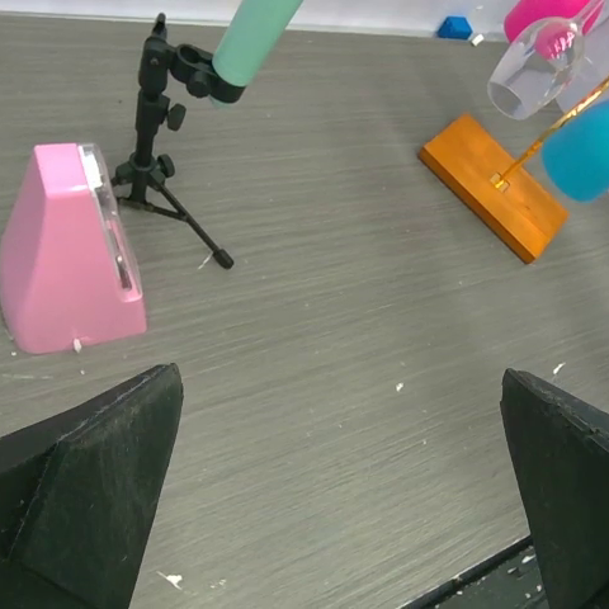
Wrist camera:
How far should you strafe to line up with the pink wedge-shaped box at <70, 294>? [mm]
Something like 204 mm to the left.
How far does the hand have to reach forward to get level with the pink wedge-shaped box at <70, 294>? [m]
The pink wedge-shaped box at <70, 294> is 0.188 m ahead.
